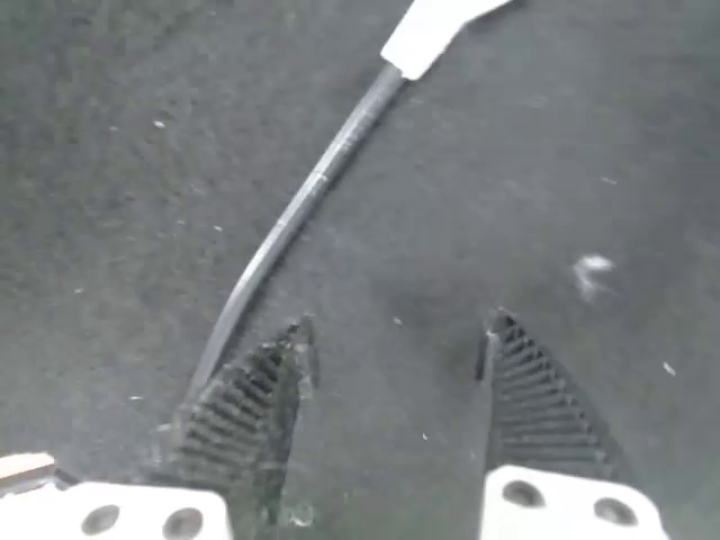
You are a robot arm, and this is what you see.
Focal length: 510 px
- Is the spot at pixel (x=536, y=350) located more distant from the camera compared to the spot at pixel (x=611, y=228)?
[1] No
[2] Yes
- [1]
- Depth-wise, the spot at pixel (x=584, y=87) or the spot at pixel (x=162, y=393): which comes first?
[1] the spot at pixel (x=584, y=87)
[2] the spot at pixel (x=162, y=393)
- [1]
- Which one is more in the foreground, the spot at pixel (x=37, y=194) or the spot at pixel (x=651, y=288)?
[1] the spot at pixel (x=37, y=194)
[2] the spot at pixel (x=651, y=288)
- [1]
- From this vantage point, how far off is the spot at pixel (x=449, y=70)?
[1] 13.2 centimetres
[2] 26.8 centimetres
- [1]
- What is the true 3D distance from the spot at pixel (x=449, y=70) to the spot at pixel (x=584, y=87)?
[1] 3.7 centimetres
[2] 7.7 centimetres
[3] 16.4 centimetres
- [1]
